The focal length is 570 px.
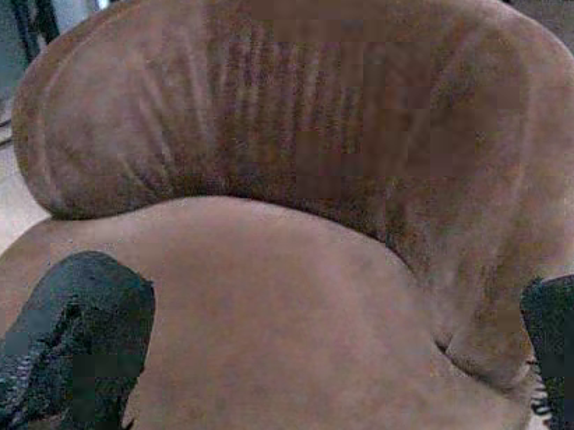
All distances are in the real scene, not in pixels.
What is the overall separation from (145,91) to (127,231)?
0.736 ft

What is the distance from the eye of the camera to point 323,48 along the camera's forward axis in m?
0.862

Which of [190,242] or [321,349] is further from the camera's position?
[190,242]

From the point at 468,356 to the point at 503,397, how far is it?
6.3 cm

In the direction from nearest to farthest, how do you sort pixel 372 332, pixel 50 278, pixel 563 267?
1. pixel 50 278
2. pixel 563 267
3. pixel 372 332

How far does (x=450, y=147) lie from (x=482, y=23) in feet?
0.584

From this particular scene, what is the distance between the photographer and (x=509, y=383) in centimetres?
63.0

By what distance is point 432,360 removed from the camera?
2.169 ft

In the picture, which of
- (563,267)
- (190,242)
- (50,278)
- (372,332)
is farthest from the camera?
(190,242)

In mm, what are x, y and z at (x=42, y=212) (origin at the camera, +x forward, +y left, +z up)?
(1625, 698, 4)

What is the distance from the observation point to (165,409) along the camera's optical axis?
0.593 meters

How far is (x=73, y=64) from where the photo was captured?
87.3cm

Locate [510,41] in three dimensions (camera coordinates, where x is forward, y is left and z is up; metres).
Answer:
(0.705, -0.278, 0.216)

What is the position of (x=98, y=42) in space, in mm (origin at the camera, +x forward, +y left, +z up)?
(888, 291, 266)

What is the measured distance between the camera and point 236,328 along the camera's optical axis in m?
0.677

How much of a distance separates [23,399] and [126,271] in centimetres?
3.2

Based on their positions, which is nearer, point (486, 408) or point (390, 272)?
point (486, 408)

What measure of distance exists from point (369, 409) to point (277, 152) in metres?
0.457

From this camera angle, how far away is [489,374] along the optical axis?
24.82 inches

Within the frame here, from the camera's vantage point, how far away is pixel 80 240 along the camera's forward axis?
857 mm

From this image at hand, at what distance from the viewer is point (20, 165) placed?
0.891m

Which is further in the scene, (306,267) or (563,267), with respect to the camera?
(306,267)

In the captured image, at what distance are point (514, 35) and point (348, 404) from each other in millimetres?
494
